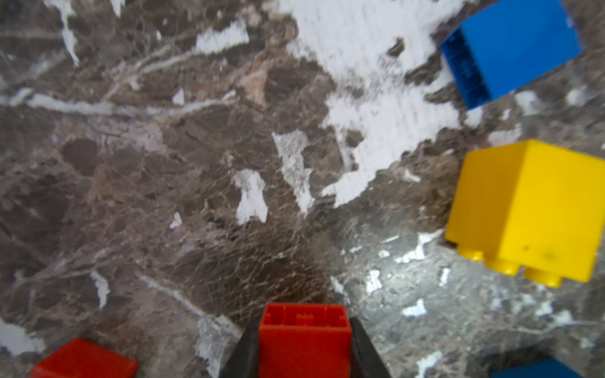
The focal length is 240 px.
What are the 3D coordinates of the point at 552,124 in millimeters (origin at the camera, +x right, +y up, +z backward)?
(114, 27, -111)

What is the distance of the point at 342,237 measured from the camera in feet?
0.367

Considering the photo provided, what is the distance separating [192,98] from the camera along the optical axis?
0.111 metres

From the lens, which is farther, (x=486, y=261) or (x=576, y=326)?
(x=576, y=326)

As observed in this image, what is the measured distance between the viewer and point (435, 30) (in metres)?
0.110

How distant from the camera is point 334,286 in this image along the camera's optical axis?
0.112 m

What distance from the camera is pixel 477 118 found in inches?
4.37

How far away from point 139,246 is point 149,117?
5.5cm

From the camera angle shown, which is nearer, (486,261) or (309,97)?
(486,261)

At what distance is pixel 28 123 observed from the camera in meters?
0.111

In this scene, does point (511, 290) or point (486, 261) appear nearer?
point (486, 261)

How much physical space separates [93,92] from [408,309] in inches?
6.76

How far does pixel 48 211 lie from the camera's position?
0.111 metres

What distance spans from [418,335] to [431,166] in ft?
0.243

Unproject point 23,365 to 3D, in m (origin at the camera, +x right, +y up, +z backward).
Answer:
(-0.131, -0.078, -0.112)

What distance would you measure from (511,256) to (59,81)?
0.637 ft

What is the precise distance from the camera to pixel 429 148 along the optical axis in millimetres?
111
